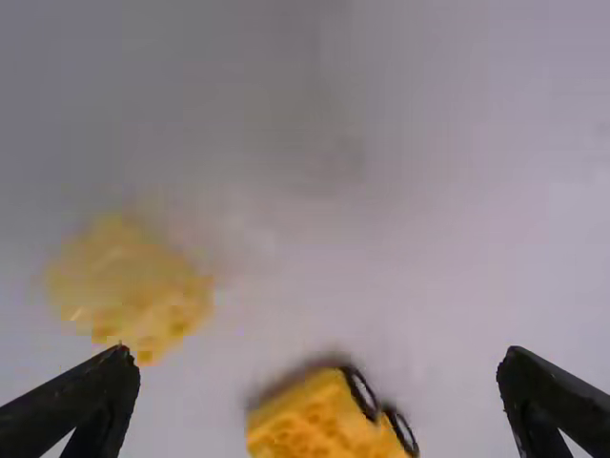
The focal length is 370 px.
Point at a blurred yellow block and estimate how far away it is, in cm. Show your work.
Position in the image: (133, 292)
Edge pixels: (66, 244), (186, 335)
Span in the image = sqrt((186 - 66)^2 + (335 - 244)^2) = 151 px
Real span: about 5.2 cm
Depth = focal length * real span / span in the image = 370 * 5.2 / 151 = 12.7 cm
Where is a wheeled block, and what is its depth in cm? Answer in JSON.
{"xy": [323, 419], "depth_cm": 16.6}
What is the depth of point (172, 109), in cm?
11.3
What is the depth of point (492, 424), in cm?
24.4
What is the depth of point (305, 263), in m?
0.150
